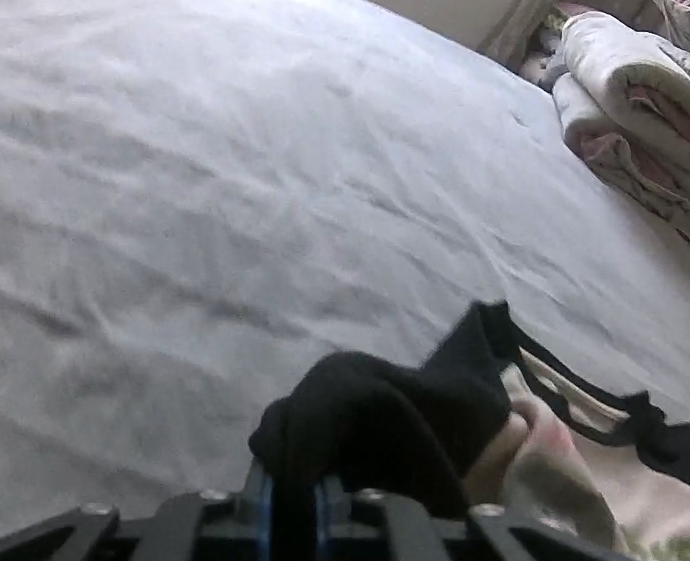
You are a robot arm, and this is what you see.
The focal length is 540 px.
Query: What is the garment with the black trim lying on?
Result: On the bedsheet
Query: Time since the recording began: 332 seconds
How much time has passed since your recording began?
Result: 332 seconds have passed since the recording began.
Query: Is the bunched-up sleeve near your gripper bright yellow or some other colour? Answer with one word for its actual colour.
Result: Black
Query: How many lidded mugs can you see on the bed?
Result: There are no lidded mugs on the bed.
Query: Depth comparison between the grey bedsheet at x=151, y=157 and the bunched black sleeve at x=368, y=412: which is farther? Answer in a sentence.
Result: The grey bedsheet is more distant.
